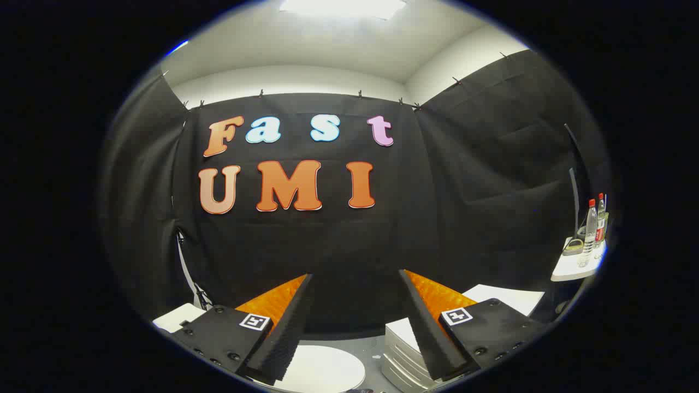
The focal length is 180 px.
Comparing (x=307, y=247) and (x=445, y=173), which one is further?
(x=445, y=173)

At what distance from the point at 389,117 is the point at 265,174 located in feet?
3.849

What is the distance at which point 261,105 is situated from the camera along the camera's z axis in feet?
3.602

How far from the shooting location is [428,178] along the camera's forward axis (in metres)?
1.346

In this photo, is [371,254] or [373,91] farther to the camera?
[373,91]

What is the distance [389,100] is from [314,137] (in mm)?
996

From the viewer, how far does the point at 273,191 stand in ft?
3.388

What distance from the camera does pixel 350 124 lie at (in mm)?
1264

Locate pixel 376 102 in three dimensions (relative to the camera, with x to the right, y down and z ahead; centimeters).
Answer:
(20.2, -108.4, 142.0)

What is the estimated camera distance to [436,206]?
1308mm

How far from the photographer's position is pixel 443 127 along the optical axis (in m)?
1.271

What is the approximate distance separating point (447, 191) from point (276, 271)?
1.377 m

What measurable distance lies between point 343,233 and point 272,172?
2.095ft

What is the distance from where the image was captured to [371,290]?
1122 mm

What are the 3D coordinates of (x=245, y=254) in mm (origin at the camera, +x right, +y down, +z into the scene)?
(-722, 381, 979)

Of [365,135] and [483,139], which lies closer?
[483,139]

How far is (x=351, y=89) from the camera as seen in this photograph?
7.150 ft

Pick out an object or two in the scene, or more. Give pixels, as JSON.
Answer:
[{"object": "white ribbed block", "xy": [401, 349]}, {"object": "white shelf", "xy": [570, 268]}]
